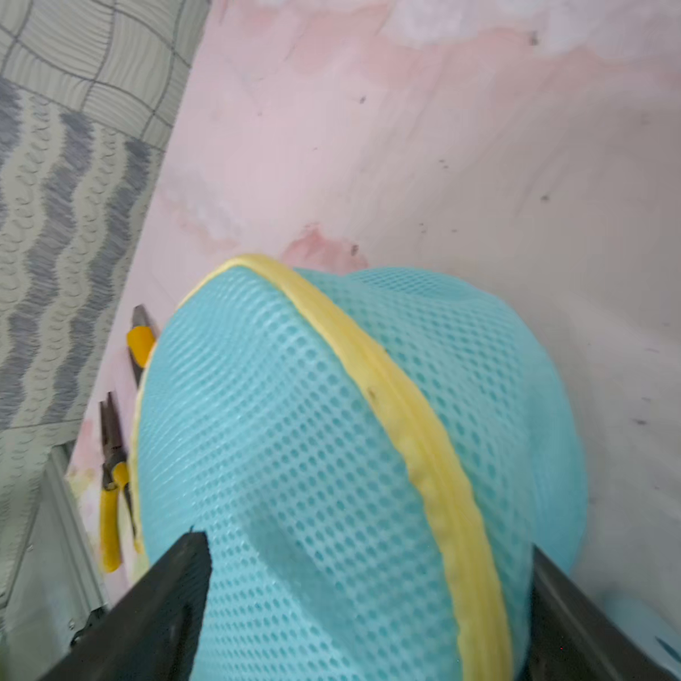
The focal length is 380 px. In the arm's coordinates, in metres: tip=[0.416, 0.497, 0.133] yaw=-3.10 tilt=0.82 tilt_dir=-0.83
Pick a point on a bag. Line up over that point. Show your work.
Bag: at (307, 412)
Spot straight below the gripper: (348, 550)
Error right in the picture ≈ -0.004 m
Error up in the picture ≈ 0.032 m
Picture right, in the arm's axes = (cos(yaw), sin(yaw)) = (cos(-3.10), sin(-3.10)) = (-0.999, -0.042)
Picture up, in the arm's axes = (-sin(yaw), cos(yaw)) = (0.042, -0.999)
Move = error right * picture right + error up * picture up = -0.004 * (-0.999, -0.042) + 0.032 * (0.042, -0.999) = (0.005, -0.032) m
Target = tip + move = (0.416, 0.497) + (0.005, -0.032) = (0.421, 0.465) m
Distance to move = sqrt(0.005^2 + (-0.032)^2) = 0.032 m
Lined up before the move (within 0.02 m)? 0.032 >= 0.02, so no
